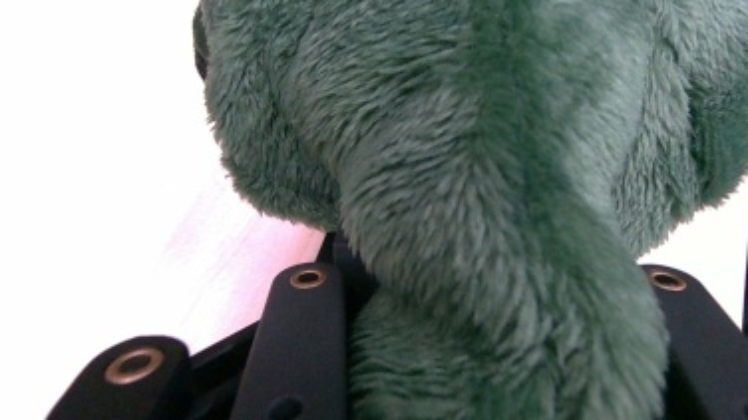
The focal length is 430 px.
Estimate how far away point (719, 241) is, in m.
0.25
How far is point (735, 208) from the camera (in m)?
0.26
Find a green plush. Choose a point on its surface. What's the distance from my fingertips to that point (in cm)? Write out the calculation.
Where the fingertips would meet: pixel (458, 210), depth ≈ 11.4 cm
Green plush: pixel (488, 100), depth ≈ 6.9 cm
Ahead = object depth − fingertip depth = 6.9 − 11.4 = -4.5 cm
Right of the fingertips ≈ 0.1 cm
Down from the fingertips ≈ -2.0 cm
Distance = √(ahead² + right² + down²) = √((-4.5)² + 0.1² + (-2.0)²) = 4.9 cm
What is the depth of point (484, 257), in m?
0.06
